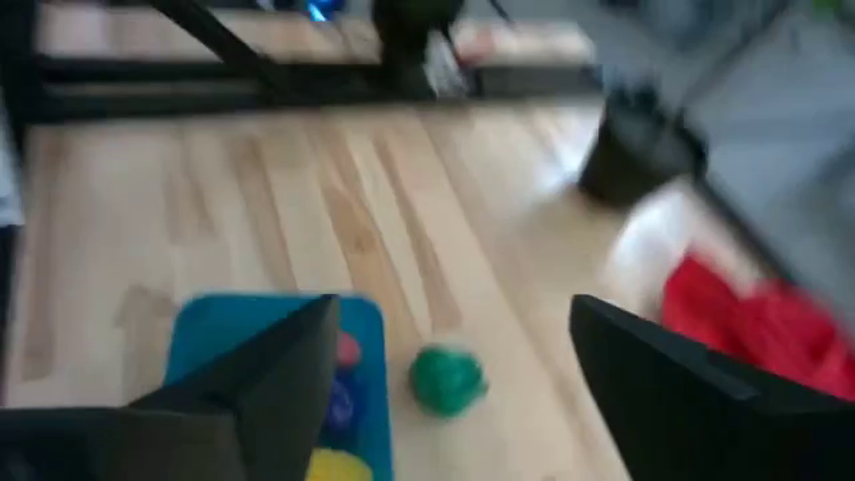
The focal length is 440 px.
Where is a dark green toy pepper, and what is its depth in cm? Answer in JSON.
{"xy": [446, 378], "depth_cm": 30.2}
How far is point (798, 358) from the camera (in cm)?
38.7
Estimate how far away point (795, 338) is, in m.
0.407
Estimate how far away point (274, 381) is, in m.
0.069
